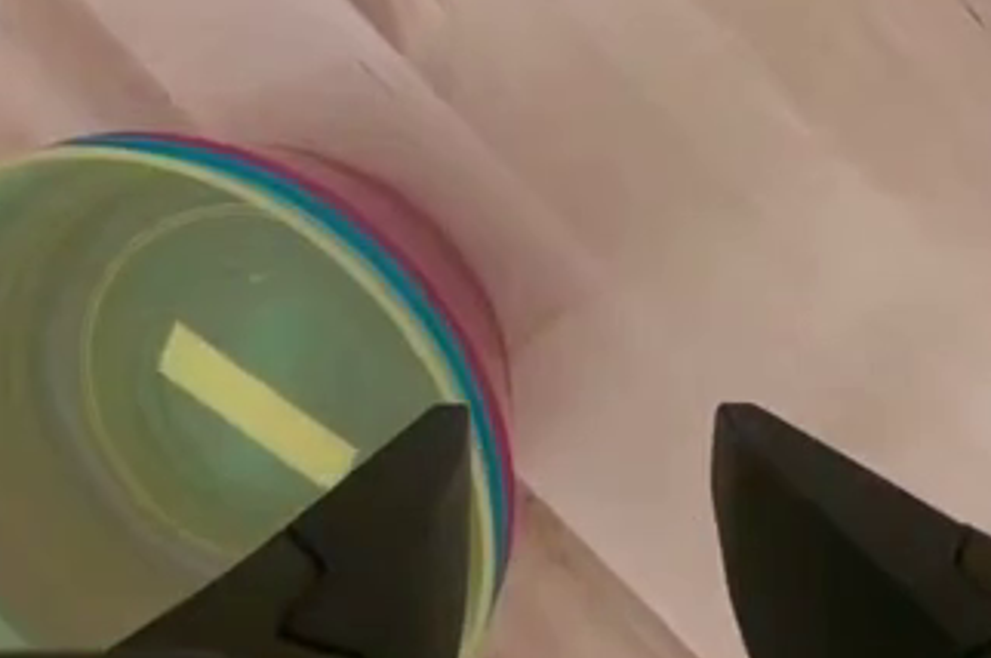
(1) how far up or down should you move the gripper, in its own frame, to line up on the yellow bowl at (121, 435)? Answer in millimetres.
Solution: Move the gripper 49mm down.
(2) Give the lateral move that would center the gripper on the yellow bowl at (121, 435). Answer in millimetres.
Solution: 92mm to the left or so.
